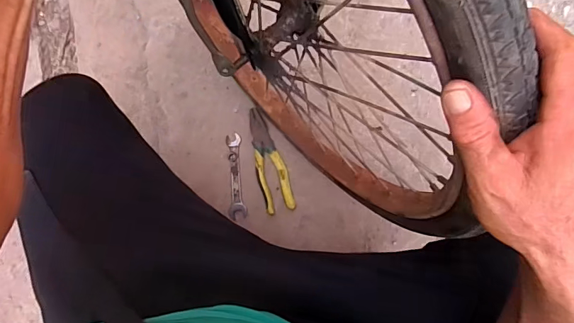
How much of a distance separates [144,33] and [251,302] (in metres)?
0.58

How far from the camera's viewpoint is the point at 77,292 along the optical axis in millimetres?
454

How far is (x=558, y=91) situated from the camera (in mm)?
221

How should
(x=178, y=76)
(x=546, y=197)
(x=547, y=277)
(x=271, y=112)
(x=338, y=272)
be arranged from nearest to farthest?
(x=546, y=197) < (x=547, y=277) < (x=338, y=272) < (x=271, y=112) < (x=178, y=76)

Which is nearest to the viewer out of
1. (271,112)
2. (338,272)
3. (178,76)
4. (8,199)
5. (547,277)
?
(547,277)

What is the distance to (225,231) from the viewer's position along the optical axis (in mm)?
483

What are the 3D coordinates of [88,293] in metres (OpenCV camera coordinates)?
(-0.220, 0.146, 0.450)

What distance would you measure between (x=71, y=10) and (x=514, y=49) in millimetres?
874

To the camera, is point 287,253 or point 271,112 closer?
point 287,253

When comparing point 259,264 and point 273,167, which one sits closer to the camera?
point 259,264

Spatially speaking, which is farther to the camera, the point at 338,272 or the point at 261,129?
the point at 261,129

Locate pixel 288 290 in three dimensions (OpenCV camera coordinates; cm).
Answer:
(0.2, 15.2, 47.9)

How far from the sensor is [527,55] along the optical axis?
21.9 cm

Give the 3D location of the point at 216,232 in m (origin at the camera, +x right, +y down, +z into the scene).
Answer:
(-0.084, 0.084, 0.482)

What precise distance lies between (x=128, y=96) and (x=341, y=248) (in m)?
0.51

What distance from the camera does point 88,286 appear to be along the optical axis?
0.45 metres

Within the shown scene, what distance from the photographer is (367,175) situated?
0.59 metres

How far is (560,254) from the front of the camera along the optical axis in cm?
23.9

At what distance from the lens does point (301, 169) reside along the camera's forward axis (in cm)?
76.2

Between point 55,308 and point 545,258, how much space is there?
0.48 metres

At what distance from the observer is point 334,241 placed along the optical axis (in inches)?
30.10

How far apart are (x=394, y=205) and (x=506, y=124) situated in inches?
11.36
